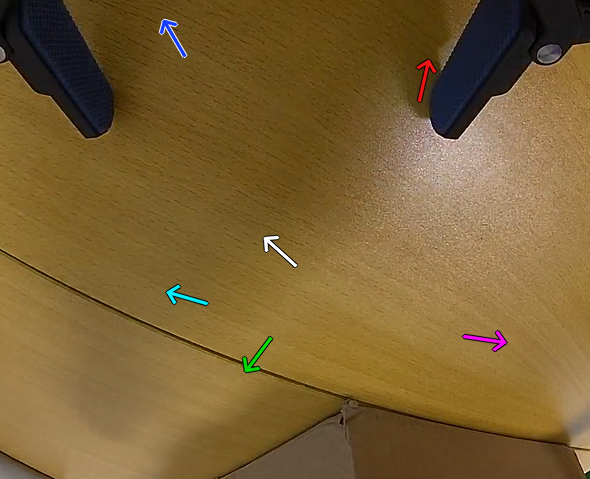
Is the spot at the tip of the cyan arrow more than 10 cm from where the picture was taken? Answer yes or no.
yes
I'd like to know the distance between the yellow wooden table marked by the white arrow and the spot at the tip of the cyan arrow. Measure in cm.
approx. 5.0 cm
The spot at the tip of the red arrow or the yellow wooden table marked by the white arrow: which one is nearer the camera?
the spot at the tip of the red arrow
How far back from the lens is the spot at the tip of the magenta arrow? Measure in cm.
approx. 18.8 cm
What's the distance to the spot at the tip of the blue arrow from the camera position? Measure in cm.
approx. 9.6 cm
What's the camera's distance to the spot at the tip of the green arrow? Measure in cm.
approx. 18.7 cm
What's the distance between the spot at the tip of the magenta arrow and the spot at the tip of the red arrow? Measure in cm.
approx. 16.0 cm
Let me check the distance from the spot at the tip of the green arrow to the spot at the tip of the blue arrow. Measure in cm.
approx. 16.2 cm
